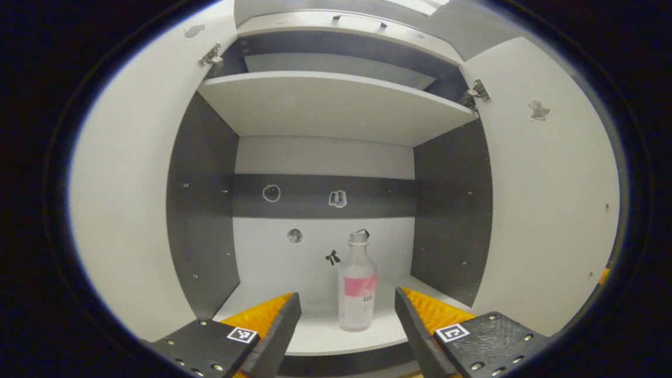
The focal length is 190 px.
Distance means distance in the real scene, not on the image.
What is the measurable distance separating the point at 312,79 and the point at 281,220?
1.202ft

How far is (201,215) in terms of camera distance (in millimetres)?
268

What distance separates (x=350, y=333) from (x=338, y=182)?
39.3 cm

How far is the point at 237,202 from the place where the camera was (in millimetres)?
437

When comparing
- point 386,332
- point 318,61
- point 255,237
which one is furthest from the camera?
point 255,237

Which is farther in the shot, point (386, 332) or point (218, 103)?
point (218, 103)

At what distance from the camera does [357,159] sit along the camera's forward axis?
499 mm

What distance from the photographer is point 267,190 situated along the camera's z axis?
17.84 inches

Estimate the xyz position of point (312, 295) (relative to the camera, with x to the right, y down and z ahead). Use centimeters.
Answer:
(-6.0, 30.0, 39.3)

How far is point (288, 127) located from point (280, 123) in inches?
1.16

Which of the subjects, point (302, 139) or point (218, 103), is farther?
point (302, 139)

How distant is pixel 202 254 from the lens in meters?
0.252

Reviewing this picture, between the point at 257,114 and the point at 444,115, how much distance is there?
0.384m

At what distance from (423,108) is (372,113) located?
103 mm

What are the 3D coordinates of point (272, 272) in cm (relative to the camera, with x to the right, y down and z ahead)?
(-17.3, 25.3, 43.5)

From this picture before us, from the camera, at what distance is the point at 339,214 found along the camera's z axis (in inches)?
18.81

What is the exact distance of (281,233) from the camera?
451mm

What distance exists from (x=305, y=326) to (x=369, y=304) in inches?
5.37

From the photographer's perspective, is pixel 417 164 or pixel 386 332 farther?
pixel 417 164

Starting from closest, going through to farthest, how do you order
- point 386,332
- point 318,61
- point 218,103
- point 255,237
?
point 386,332, point 218,103, point 318,61, point 255,237

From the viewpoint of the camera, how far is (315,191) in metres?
0.473

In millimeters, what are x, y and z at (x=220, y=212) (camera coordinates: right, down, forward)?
(-258, 54, 358)

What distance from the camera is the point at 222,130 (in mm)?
339
